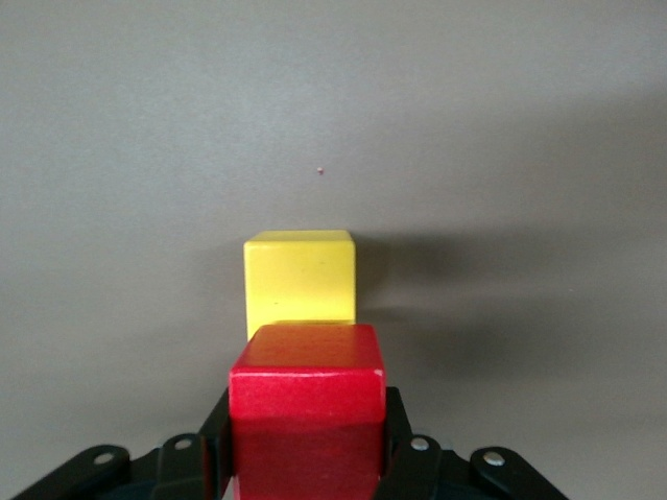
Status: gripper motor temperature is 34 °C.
(1) How much distance separates the camera from the point at (542, 68)?
Solution: 20.5 cm
(2) At what distance from the camera does the crimson red block at (307, 412) appear?
Solution: 12.7 cm
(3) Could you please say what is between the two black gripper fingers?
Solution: A red block is between the two black gripper fingers.
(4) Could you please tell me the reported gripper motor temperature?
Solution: The reported gripper motor temperature is 34 °C.
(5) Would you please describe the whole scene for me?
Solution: A black gripper at the bottom of the view is holding a red block. A yellow block sits just beyond it on a plain grey surface, with soft shadows stretching to the right.
(6) Compare the depth of the yellow cube at (299, 277) and the point at (304, 470). Which is farther?
Solution: The yellow cube at (299, 277)
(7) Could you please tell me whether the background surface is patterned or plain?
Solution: The background surface is a plain grey with no printed pattern.
(8) What's the camera's distance to the point at (219, 352)?
Solution: 22.9 cm
